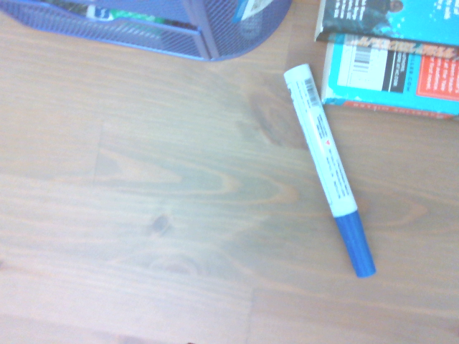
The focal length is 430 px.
open gripper how much for the marker? (Unit: cm) Digits only. -> 1.6
What length does the marker have? (Unit: cm) Digits only. -> 13.9
Give me the range from the camera to the marker. (Unit: cm) Digits only. -> 27.1
Camera-to-books range? (Unit: cm) Digits only. -> 25.8
